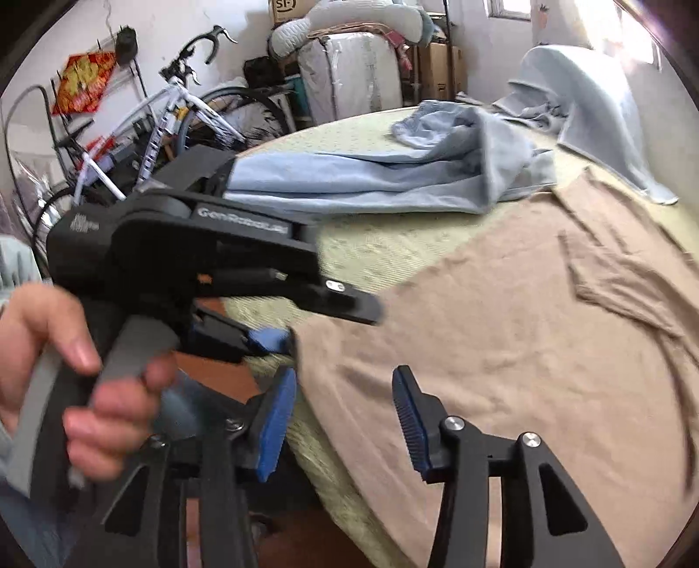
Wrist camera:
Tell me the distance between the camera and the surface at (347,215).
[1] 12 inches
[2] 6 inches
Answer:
[1]
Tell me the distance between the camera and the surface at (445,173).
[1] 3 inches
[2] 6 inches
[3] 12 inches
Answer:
[3]
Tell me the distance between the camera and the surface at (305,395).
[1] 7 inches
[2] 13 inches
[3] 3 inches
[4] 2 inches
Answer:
[1]
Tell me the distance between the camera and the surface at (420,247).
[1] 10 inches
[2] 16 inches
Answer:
[1]
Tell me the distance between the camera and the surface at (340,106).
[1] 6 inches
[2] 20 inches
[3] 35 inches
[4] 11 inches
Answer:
[3]
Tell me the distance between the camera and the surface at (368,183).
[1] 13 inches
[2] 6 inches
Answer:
[1]
